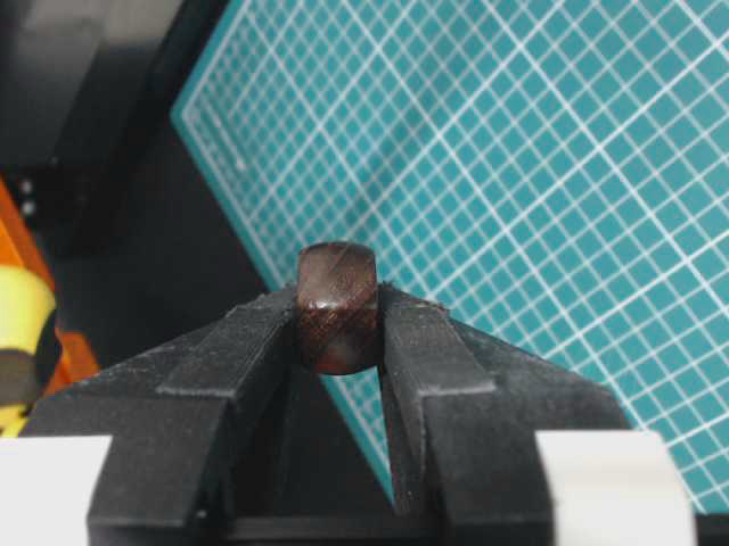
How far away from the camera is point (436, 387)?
0.273 ft

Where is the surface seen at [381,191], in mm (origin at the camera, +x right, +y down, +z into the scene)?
(14, -36, 339)

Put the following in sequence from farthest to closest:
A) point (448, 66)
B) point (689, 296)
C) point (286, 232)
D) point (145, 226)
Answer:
point (145, 226) → point (286, 232) → point (448, 66) → point (689, 296)

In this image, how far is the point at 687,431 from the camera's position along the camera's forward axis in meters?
0.258

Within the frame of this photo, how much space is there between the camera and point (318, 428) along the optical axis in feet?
1.291

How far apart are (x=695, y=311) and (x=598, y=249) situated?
0.040 meters

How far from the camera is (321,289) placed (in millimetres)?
131

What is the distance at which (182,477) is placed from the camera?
0.229 ft

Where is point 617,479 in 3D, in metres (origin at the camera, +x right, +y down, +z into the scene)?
(0.025, 0.020, 0.068)

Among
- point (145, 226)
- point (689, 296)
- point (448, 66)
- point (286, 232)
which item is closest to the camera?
point (689, 296)

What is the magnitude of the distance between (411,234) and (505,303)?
2.17 inches

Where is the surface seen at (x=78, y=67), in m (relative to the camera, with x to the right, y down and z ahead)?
(-0.191, -0.141, 0.506)

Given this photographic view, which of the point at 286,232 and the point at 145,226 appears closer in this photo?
the point at 286,232

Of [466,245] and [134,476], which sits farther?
[466,245]

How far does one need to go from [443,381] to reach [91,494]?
0.131 ft

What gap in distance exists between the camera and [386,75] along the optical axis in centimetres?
32.6

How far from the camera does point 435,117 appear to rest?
1.022 ft

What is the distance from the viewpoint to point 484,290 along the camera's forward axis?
0.308 metres

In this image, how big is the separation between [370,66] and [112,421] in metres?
0.278

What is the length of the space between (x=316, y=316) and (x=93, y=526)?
0.069 metres

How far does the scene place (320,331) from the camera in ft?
0.429

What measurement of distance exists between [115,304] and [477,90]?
0.337 metres

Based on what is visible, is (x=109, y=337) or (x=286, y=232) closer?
(x=286, y=232)
